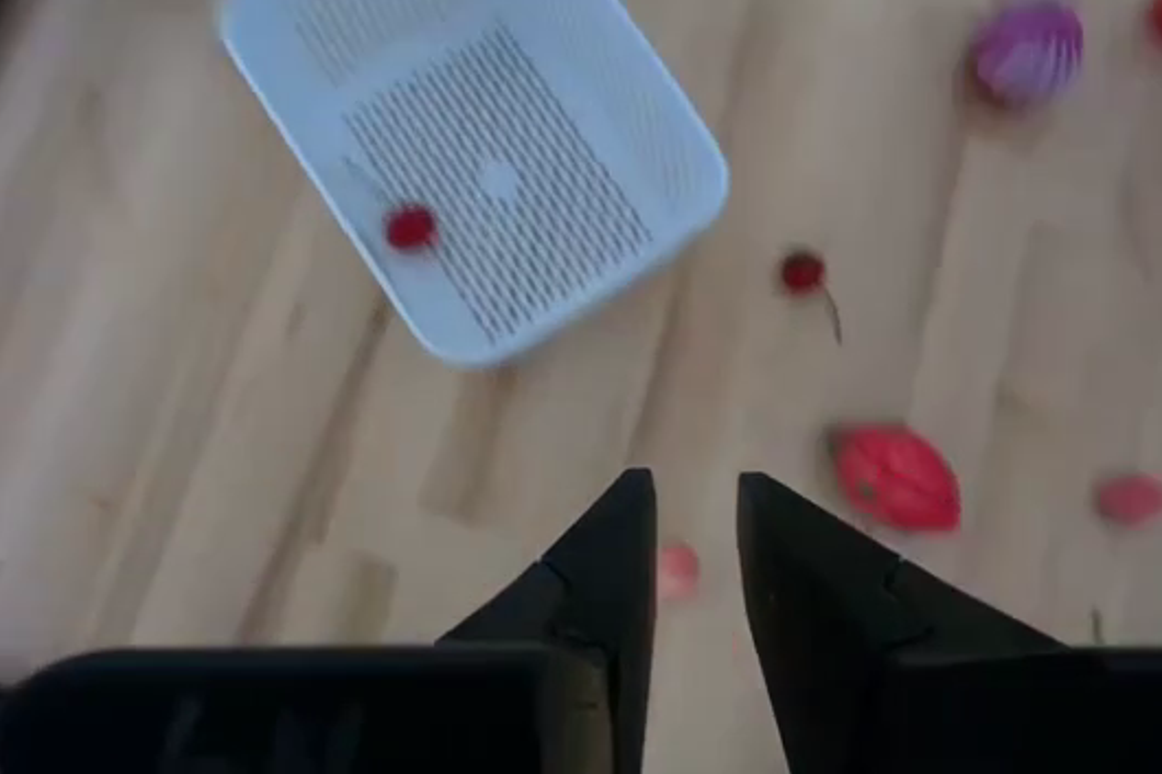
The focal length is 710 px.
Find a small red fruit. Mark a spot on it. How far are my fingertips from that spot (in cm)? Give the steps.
Where the fingertips would meet: pixel (697, 513), depth ≈ 11.0 cm
Small red fruit: pixel (897, 479), depth ≈ 32.9 cm
Forward = object depth - fingertip depth = 32.9 - 11.0 = 21.9 cm
Right of the fingertips ≈ 11.3 cm
Down from the fingertips ≈ 2.3 cm
Straight-line distance = sqrt(forward^2 + right^2 + down^2) = sqrt(21.9^2 + 11.3^2 + 2.3^2) = 24.8 cm
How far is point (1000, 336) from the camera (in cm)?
38.6
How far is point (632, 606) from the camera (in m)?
0.070
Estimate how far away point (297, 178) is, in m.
0.368
